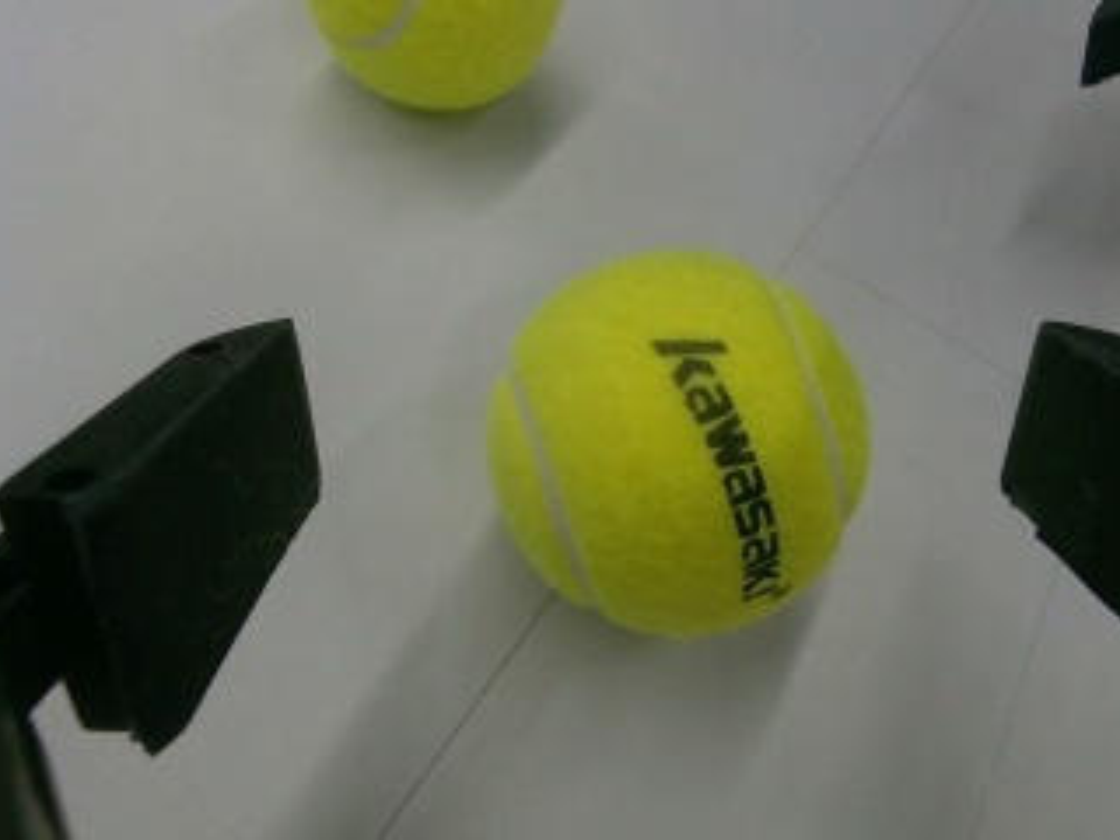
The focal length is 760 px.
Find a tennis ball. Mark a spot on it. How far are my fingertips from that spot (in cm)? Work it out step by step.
Where the fingertips would meet: at (645, 387), depth ≈ 10.8 cm
Tennis ball: at (680, 439), depth ≈ 10.6 cm
Ahead = object depth - fingertip depth = 10.6 - 10.8 = -0.2 cm
Right of the fingertips ≈ 0.5 cm
Down from the fingertips ≈ 0.7 cm
Total distance = √(ahead² + right² + down²) = √((-0.2)² + 0.5² + 0.7²) = 0.9 cm
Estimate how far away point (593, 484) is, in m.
0.11
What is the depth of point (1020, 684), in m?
0.16
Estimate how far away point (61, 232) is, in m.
0.18
